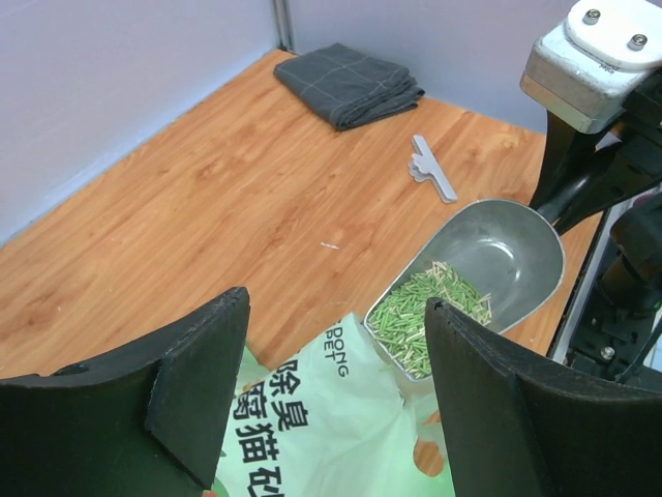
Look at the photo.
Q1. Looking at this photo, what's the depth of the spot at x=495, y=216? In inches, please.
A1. 11.3 in

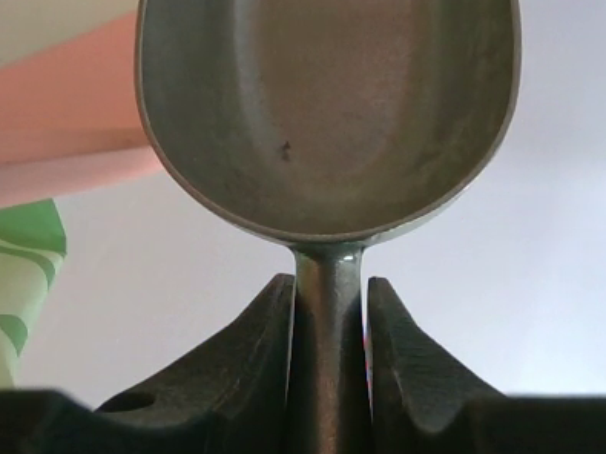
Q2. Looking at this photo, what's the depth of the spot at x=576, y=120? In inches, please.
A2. 21.0 in

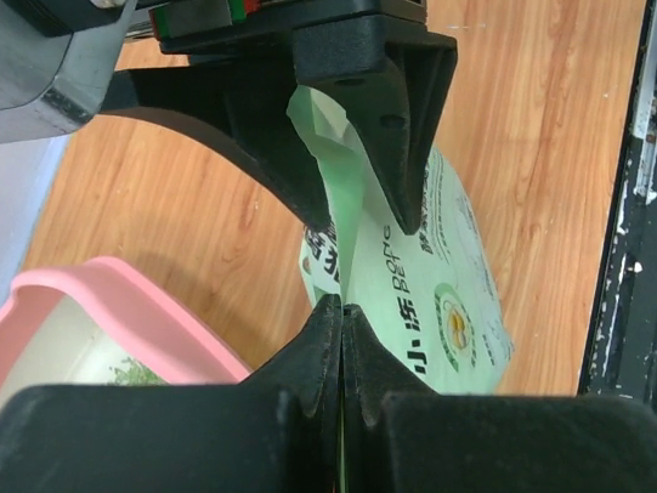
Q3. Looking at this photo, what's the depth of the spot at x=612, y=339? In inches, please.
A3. 14.7 in

